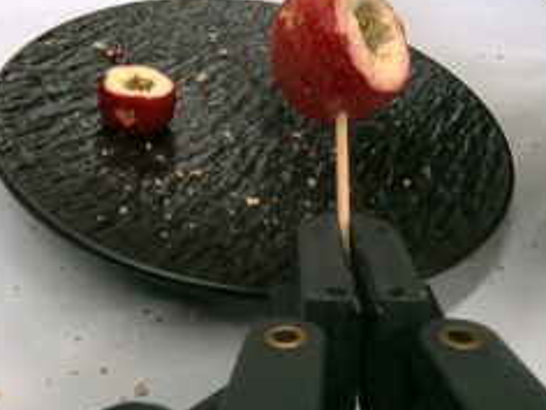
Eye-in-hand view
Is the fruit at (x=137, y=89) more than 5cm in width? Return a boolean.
False

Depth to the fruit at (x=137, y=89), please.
About 20.0cm

